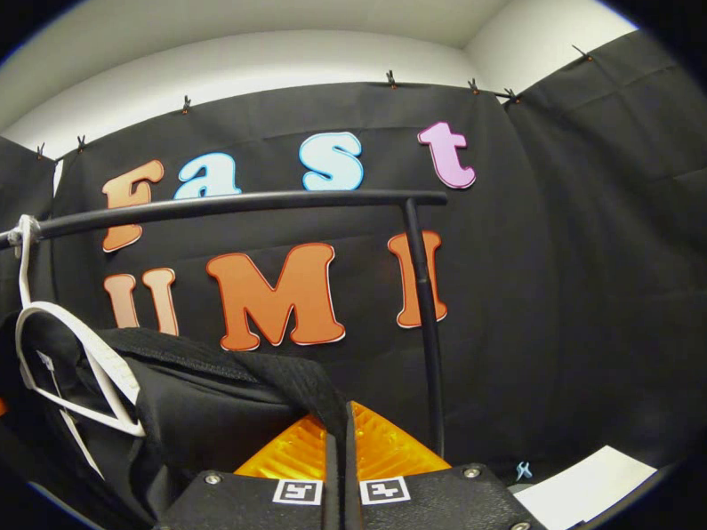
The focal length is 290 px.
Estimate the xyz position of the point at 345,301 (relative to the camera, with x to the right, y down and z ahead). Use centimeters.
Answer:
(-2.3, 12.0, 82.5)

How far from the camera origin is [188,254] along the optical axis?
79.5cm

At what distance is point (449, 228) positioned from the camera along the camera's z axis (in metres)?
0.93

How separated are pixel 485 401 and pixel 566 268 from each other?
27.11 inches

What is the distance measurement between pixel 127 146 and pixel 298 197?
3.908 ft

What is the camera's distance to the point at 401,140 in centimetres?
97.9

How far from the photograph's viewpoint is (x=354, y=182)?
911 mm

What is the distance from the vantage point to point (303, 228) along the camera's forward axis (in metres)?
0.84

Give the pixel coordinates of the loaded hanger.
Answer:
(74, 360)

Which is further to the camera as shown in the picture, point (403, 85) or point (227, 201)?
point (403, 85)

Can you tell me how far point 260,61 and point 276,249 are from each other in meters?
1.22

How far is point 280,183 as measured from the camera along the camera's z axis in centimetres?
88.1

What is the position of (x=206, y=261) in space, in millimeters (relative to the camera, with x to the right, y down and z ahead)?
(-453, -12, 798)

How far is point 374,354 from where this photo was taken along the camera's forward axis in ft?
2.69

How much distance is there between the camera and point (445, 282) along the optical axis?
90.0 cm

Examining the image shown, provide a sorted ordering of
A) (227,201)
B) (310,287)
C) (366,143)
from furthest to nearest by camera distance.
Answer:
(366,143), (310,287), (227,201)

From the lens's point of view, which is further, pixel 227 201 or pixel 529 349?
pixel 529 349

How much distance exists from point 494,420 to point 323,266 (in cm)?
95.1
